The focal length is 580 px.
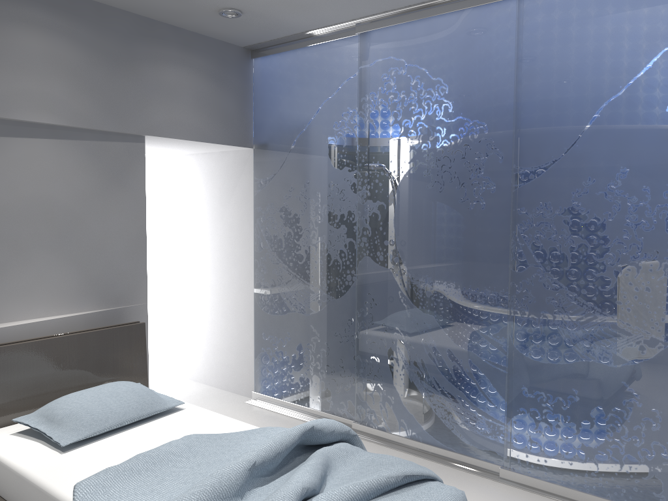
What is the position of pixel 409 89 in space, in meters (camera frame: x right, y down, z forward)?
(0.47, -0.99, 3.56)

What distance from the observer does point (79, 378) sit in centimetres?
326

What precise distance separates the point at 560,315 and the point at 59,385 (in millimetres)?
2727

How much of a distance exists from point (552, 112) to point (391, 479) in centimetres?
201

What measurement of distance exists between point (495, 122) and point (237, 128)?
2002 millimetres

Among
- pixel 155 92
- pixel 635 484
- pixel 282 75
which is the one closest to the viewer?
pixel 635 484

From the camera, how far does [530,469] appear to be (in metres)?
3.18

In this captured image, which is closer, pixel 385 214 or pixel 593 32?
pixel 593 32

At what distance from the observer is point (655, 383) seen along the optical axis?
9.09ft

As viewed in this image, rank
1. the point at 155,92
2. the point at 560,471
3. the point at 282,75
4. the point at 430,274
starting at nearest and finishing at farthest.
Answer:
the point at 560,471
the point at 430,274
the point at 155,92
the point at 282,75

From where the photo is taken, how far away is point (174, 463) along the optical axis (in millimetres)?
2420

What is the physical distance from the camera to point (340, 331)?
4.03 metres

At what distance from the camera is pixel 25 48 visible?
10.2ft

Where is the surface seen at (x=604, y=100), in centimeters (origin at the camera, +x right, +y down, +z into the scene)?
(133, -74, 285)

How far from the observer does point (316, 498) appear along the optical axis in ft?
6.67

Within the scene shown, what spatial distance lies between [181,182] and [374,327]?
235 centimetres

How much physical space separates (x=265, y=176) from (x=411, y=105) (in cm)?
135

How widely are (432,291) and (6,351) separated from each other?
2365mm

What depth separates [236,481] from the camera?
2.11m

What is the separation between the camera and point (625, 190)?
2.81 m

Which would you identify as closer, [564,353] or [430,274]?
[564,353]

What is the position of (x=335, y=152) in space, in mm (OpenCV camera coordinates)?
(11, -675, 3978)

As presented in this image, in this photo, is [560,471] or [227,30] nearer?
[560,471]
